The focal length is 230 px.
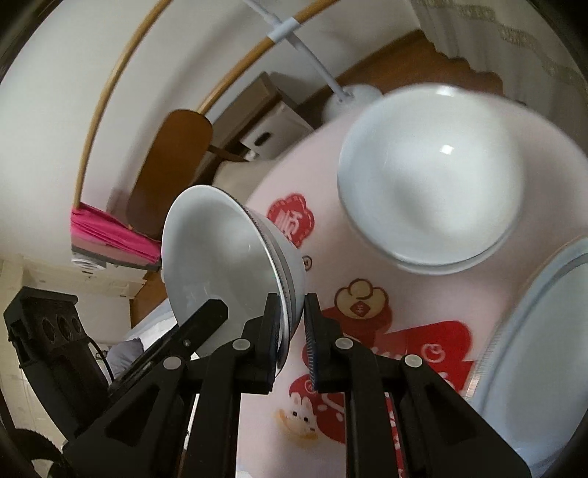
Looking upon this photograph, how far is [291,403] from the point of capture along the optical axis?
8.13 inches

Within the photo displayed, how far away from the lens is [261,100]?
3.033 feet

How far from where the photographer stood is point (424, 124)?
0.166 m

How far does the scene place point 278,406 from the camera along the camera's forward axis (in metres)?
0.216

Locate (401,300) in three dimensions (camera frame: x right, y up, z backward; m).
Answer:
(0.092, -0.046, -0.168)

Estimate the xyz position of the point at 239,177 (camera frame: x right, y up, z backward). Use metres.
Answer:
(-0.175, 0.234, -0.760)

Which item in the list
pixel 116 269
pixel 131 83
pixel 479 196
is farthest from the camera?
pixel 116 269

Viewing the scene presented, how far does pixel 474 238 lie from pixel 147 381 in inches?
8.22

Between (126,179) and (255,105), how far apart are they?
1131 millimetres

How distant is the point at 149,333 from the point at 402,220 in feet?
4.524

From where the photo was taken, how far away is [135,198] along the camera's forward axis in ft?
2.182

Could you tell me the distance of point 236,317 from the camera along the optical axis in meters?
0.160

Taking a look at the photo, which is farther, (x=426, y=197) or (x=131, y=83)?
(x=131, y=83)

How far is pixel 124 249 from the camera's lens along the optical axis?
1451 millimetres

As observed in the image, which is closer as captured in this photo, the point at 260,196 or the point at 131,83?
the point at 260,196

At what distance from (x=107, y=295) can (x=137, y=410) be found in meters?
4.225

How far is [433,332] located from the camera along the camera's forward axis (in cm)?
14.4

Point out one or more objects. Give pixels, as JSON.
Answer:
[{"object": "plate", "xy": [540, 338]}]
